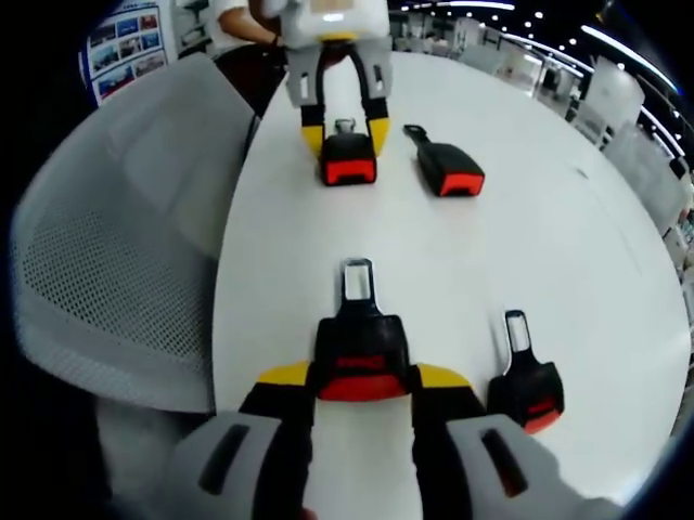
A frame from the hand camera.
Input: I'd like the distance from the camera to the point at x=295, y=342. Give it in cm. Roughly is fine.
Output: 14 centimeters
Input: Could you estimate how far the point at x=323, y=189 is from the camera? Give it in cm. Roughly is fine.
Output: 21 centimeters
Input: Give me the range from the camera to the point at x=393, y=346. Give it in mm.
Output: 111 millimeters
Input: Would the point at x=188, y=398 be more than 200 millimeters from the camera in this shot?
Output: nope
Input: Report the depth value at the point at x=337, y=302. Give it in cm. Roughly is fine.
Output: 15 centimeters
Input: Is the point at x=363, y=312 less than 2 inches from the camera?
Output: nope
